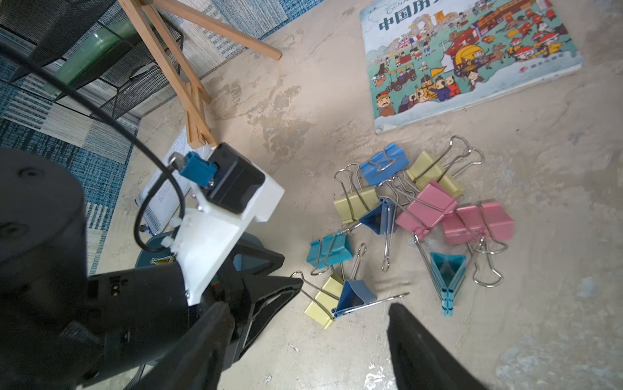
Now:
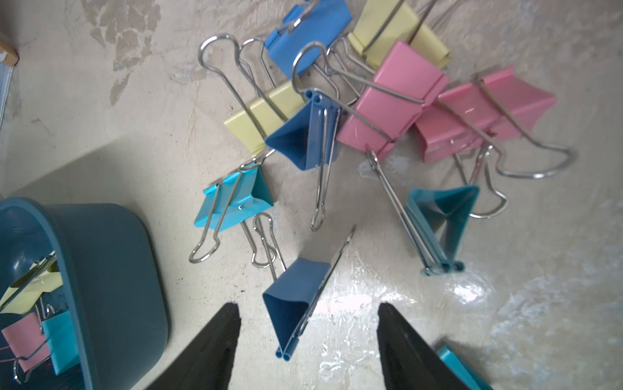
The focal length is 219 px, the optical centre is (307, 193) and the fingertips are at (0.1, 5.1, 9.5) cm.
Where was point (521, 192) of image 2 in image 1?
[511, 275]
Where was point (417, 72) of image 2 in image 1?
[440, 197]
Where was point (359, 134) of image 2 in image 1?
[408, 222]
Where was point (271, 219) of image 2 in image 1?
[354, 263]
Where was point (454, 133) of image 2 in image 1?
[459, 230]
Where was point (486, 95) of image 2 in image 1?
[481, 213]
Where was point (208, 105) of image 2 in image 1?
[320, 191]
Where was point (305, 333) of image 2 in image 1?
[359, 346]
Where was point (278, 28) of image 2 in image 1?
[367, 160]
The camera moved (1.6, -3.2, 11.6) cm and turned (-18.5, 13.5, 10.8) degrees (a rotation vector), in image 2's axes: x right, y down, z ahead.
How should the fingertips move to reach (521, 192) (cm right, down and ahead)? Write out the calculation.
Same point in image 1: (511, 275)
Lens distortion: small
With the camera's turn undone = (511, 275) rotated by (18.5, -13.5, -10.8) degrees = (429, 167)
Parallax in x = 429 − 521 = -92 px
Pixels from centre = 429 − 307 = 122 px
Depth = (focal length × move right − pixels from centre × move ahead) / parallax = (219 × 1.6 − 122 × 11.6) / (-92) = (350.4 − 1415.2) / (-92) = -1064.8 / (-92) = 11.6 cm
Right of the camera = (x − centre x) × depth / focal length = (521 − 307) × 11.6 / 219 = 11.3 cm
Down from the camera = (y − centre y) × depth / focal length = (192 − 193) × 11.6 / 219 = -0.1 cm
From the fingertips = (right, down, depth) − fingertips = (11.3, -0.1, 11.6) − (0.1, 5.1, 9.5) = (11.2, -5.2, 2.1) cm
Would closing now pinch that exact spot? no
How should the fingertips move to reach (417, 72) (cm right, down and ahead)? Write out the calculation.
Same point in image 1: (440, 197)
Lens distortion: small
With the camera's turn undone = (440, 197) rotated by (18.5, -13.5, -10.8) degrees = (375, 108)
Parallax in x = 375 − 417 = -42 px
Pixels from centre = 375 − 307 = 68 px
Depth = (focal length × move right − pixels from centre × move ahead) / parallax = (219 × 1.6 − 68 × 11.6) / (-42) = (350.4 − 788.8) / (-42) = -438.4 / (-42) = 10.4 cm
Right of the camera ≈ 5.2 cm
Down from the camera ≈ -5.3 cm
From the fingertips = (right, down, depth) − fingertips = (5.2, -5.3, 10.4) − (0.1, 5.1, 9.5) = (5.1, -10.4, 0.9) cm
Would closing now pinch that exact spot? no
